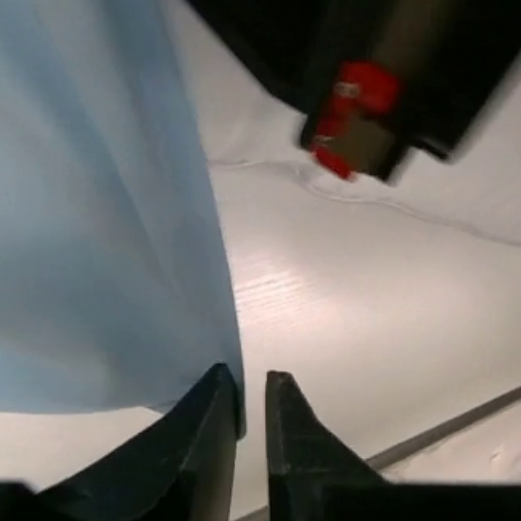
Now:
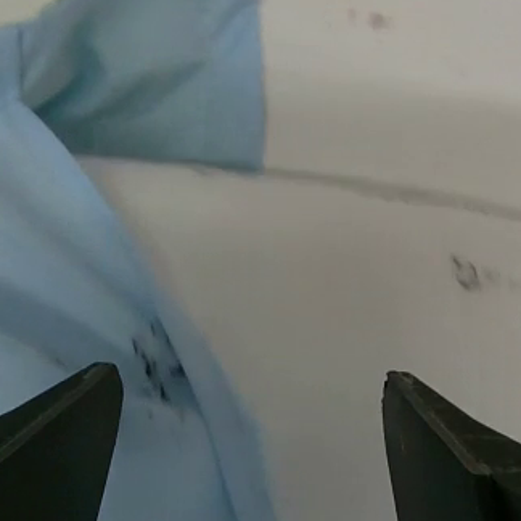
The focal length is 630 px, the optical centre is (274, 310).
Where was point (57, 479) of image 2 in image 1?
on the gripper
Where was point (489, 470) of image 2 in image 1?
on the gripper
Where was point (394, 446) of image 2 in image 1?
on the gripper
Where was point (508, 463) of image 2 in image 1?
on the gripper
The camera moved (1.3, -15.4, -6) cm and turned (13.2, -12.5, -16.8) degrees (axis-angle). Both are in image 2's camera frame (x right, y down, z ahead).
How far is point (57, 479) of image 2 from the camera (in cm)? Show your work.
Match in image 1: it moves with the camera, so can't triangulate
Estimated depth ~ 10.6 cm
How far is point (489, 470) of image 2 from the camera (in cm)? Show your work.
Match in image 1: it moves with the camera, so can't triangulate
Estimated depth ~ 8.4 cm
